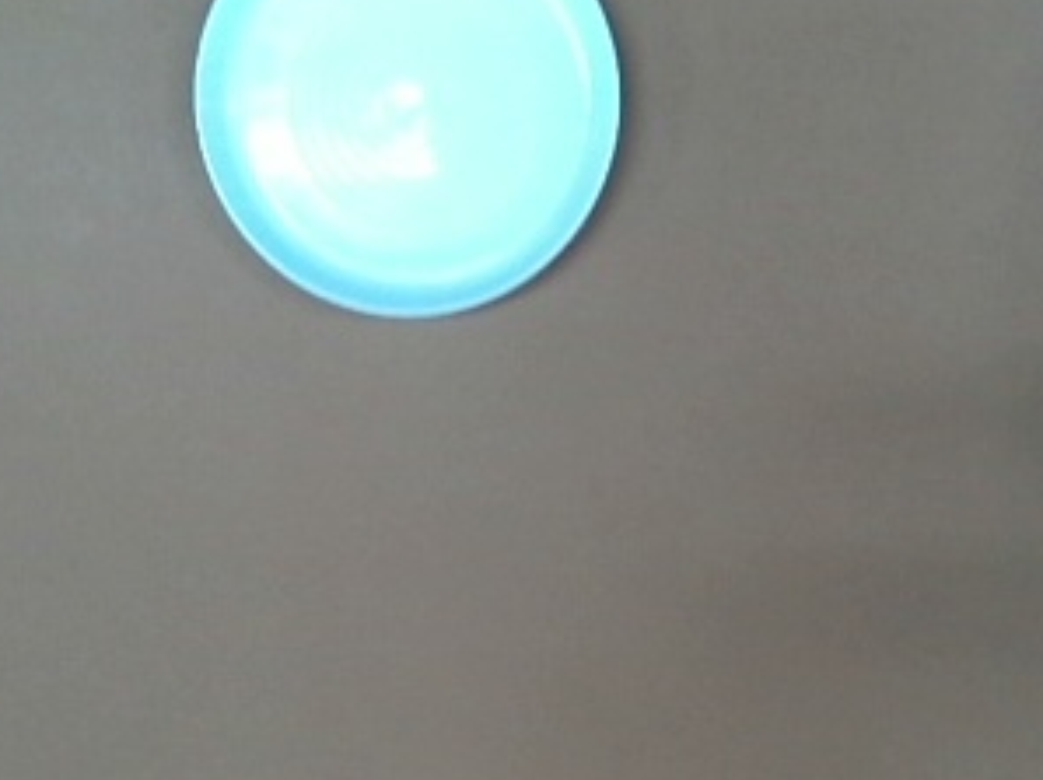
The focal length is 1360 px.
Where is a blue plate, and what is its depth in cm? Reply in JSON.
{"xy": [404, 92], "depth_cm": 59.7}
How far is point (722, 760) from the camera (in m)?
0.654
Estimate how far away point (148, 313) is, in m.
0.623
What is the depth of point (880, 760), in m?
0.652
